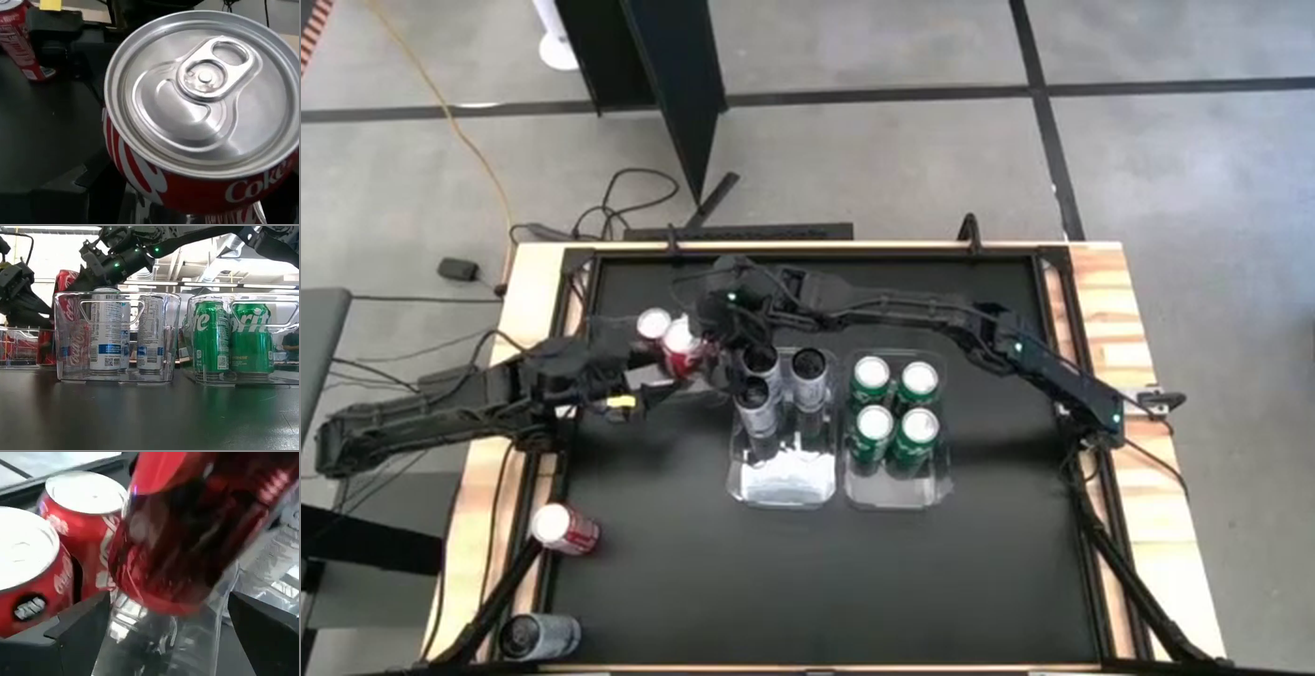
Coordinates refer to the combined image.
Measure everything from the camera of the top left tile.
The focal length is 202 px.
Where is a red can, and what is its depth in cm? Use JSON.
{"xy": [210, 118], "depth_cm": 6.2}
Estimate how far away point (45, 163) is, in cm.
26.3
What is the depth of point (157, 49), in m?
0.075
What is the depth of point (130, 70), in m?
0.071
